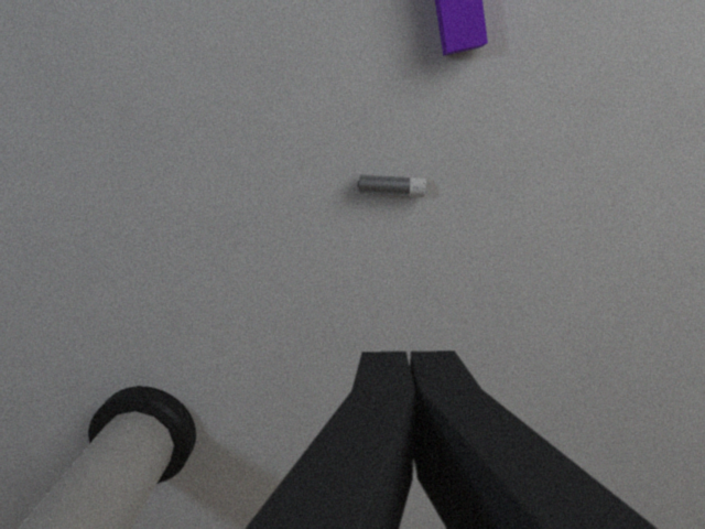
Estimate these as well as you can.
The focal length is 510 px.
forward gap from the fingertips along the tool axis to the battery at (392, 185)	11.0 inches.
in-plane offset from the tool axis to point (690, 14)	8.6 inches right, 5.1 inches up.
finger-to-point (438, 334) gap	12.6 inches.
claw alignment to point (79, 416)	10.3 inches left, 7.8 inches down.
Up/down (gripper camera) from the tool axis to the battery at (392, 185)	Up.
